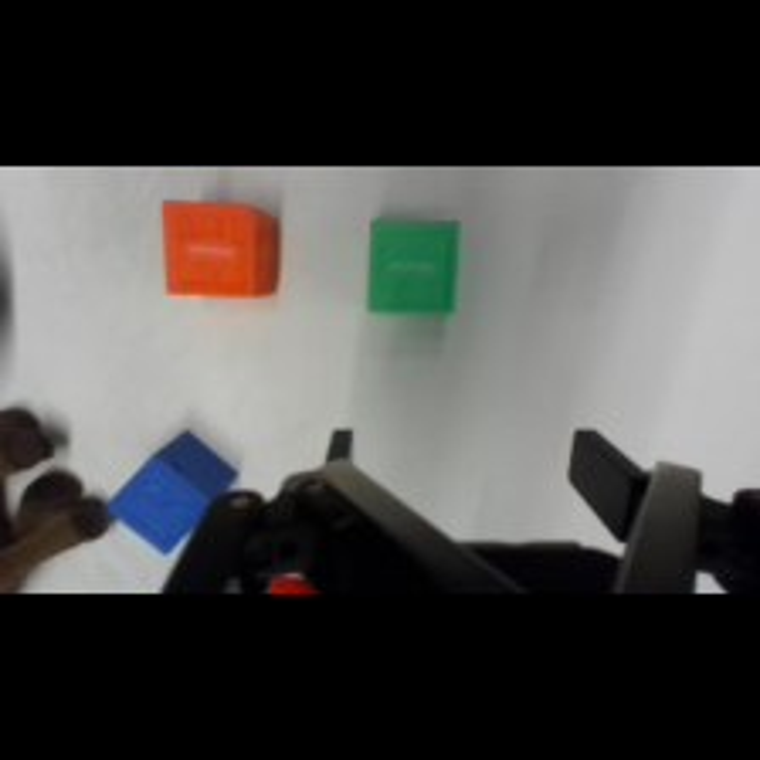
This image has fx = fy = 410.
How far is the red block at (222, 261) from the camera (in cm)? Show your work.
Real size ≈ 5.3 cm
Edges: (222, 205), (222, 296)
Apparent size = 296 - 205 = 91 px
Distance from the camera = focal length · real size / apparent size = 410 · 5.3 / 91 = 23.9 cm
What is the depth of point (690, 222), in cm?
29.5
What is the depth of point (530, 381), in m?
0.317
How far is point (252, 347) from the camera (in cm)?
30.9
